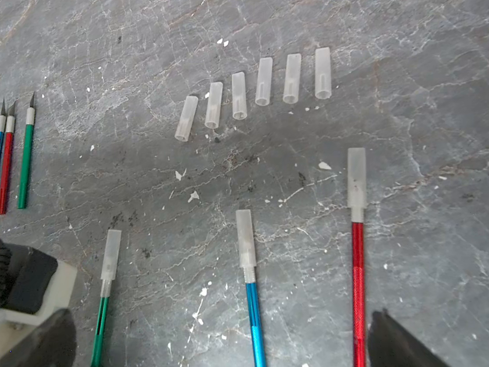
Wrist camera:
**In image coordinates where x increases rightward, what sign, negative or positive, does the horizontal displacement from the red knife at <358, 294> to the blue knife at <257, 338> have?**
Negative.

**Knock the red knife at <358, 294> into the blue knife at <257, 338>: which way does the blue knife at <257, 338> go on camera, right or left?**
Left.

